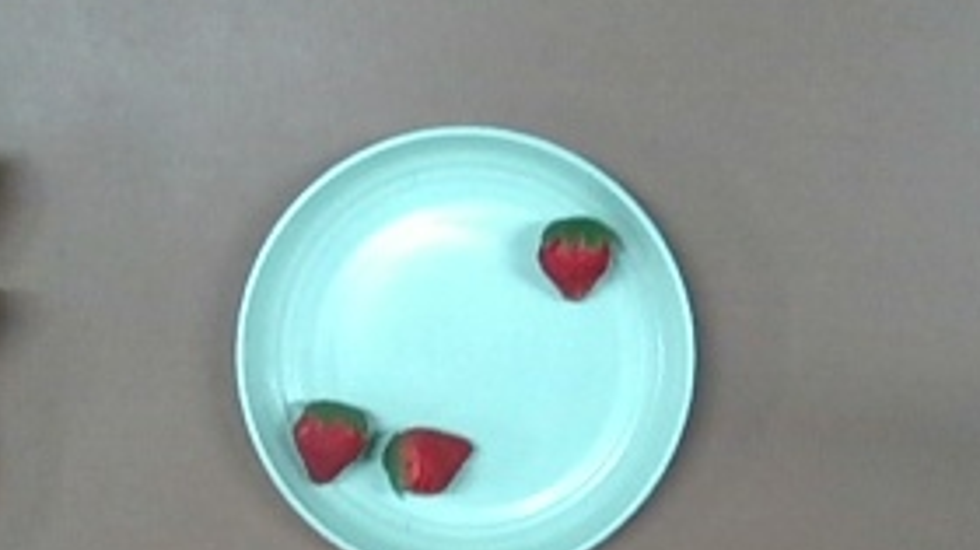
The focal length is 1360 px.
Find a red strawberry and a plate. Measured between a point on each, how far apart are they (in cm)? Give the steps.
Red strawberry: pixel (575, 246), depth ≈ 57.1 cm
Plate: pixel (404, 299), depth ≈ 60.6 cm
Offset across the image ≈ 7.6 cm
Depth offset = 60.6 - 57.1 = 3.5 cm
Distance = √(offset across the image² + depth offset²) = √(7.6² + 3.5²) = 8.4 cm
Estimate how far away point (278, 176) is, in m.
0.60
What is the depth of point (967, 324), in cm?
60.1
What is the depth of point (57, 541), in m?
0.64
